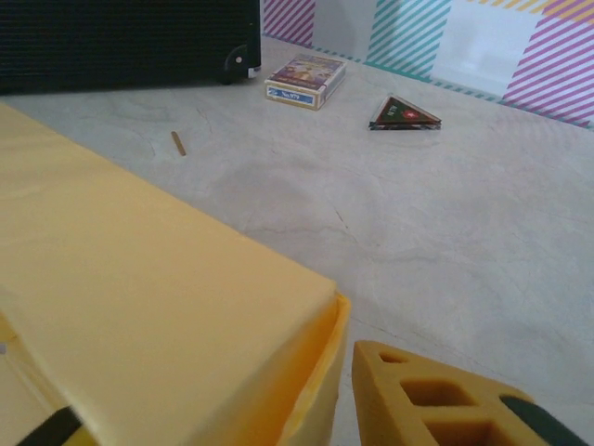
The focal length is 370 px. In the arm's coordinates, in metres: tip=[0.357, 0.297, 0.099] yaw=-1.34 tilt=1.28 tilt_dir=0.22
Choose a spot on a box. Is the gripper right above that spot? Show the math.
Box: pixel (308, 79)
Spot straight below the gripper: (298, 362)
Offset right in the image ≈ 0.016 m
Offset up in the image ≈ 0.327 m
Image right, in the arm's axes = (cos(yaw), sin(yaw)) = (cos(-1.34), sin(-1.34)) = (0.229, -0.973)
Image up, in the arm's axes = (-sin(yaw), cos(yaw)) = (0.973, 0.229)
Move = offset right × image right + offset up × image up = 0.016 × (0.229, -0.973) + 0.327 × (0.973, 0.229) = (0.322, 0.059) m
Goal = tip + move = (0.357, 0.297) + (0.322, 0.059) = (0.679, 0.356) m
Distance to move = √(0.322² + 0.059²) = 0.327 m
Lined up (within 0.02 m)? 0.327 ≥ 0.02, so no
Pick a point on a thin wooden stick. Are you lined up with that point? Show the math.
Thin wooden stick: pixel (174, 135)
Spot straight below the gripper: (298, 362)
Offset right in the image ≈ -0.104 m
Offset up in the image ≈ 0.245 m
Image right, in the arm's axes = (cos(yaw), sin(yaw)) = (cos(-1.34), sin(-1.34)) = (0.229, -0.973)
Image up, in the arm's axes = (-sin(yaw), cos(yaw)) = (0.973, 0.229)
Move = offset right × image right + offset up × image up = -0.104 × (0.229, -0.973) + 0.245 × (0.973, 0.229) = (0.215, 0.157) m
Goal = tip + move = (0.357, 0.297) + (0.215, 0.157) = (0.572, 0.454) m
Distance to move = √(0.215² + 0.157²) = 0.266 m
Lined up (within 0.02 m)? 0.266 ≥ 0.02, so no
